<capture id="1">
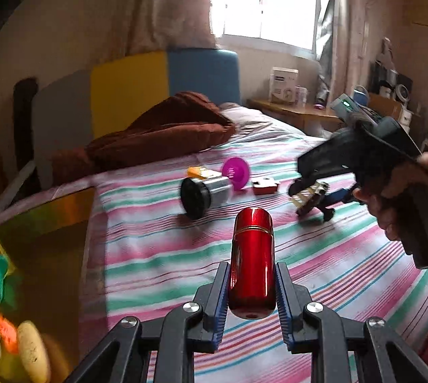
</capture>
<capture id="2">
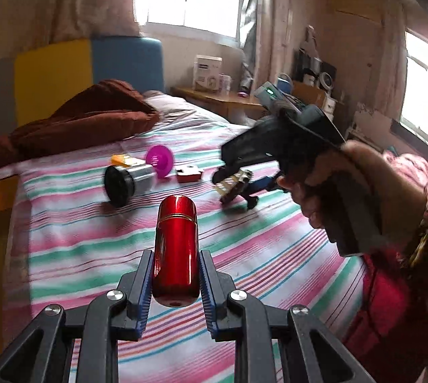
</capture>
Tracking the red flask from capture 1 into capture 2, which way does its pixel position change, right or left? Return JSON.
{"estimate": "left"}

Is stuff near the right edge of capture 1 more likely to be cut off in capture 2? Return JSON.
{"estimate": "no"}

